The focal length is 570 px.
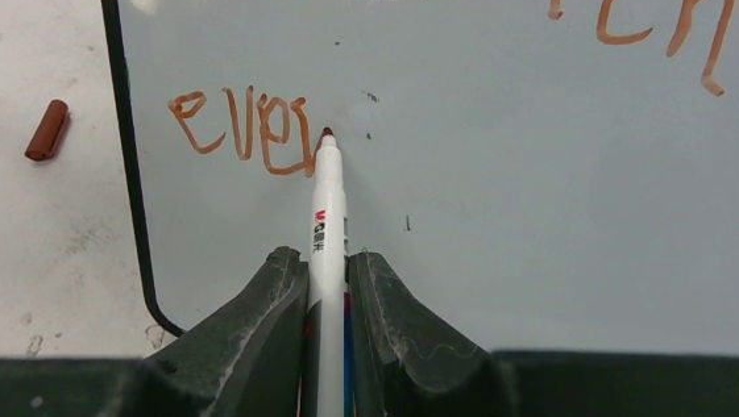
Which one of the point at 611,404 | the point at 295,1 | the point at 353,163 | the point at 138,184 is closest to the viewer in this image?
the point at 611,404

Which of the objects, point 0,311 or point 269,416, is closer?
point 269,416

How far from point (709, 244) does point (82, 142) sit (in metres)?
0.32

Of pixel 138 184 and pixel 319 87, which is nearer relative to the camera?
pixel 319 87

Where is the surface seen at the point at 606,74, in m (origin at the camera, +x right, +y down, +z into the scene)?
(0.067, -0.038, 0.163)

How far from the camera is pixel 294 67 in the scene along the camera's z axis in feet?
0.59

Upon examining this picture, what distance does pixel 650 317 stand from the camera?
20.4 centimetres

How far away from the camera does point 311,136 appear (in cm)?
19.3

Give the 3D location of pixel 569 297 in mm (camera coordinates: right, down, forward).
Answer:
(70, 31, 207)

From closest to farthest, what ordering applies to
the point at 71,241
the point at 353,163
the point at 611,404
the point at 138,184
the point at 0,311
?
the point at 611,404 → the point at 353,163 → the point at 138,184 → the point at 0,311 → the point at 71,241

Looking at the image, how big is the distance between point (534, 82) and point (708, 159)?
0.182ft

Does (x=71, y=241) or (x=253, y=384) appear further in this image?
(x=71, y=241)

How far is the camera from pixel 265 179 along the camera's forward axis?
206 millimetres

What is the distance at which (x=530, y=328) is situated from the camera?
218 millimetres

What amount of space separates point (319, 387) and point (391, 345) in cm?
3.2

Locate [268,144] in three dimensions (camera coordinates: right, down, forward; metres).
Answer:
(-0.036, -0.023, 0.197)

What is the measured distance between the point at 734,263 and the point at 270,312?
161 millimetres

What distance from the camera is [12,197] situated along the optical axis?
0.32m

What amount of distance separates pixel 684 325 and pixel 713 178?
0.06 m

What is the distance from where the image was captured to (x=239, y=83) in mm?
187

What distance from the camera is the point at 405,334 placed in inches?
3.42

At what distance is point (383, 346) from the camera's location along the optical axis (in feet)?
0.27

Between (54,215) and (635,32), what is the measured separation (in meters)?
0.30
